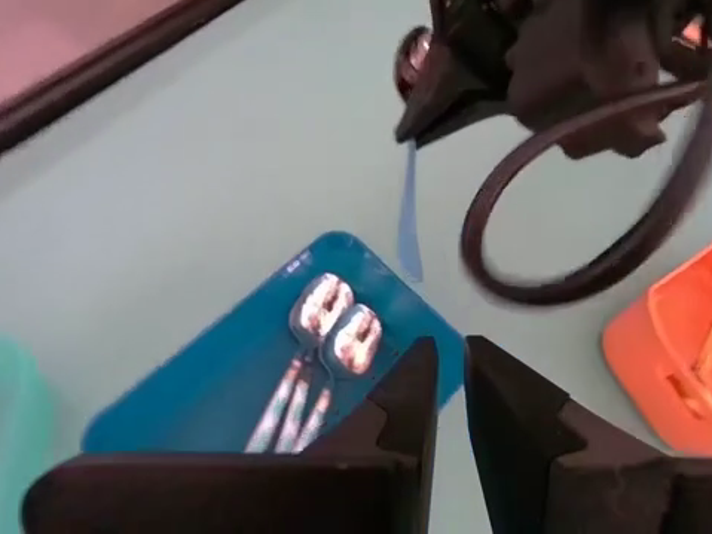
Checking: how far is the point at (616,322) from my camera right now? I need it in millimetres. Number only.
382

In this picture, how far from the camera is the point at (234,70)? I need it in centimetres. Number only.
45.0

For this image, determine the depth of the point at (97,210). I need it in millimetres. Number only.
370

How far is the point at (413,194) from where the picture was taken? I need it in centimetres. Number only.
43.3

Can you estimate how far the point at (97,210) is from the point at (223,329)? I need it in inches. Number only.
5.8

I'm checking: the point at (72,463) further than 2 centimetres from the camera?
yes

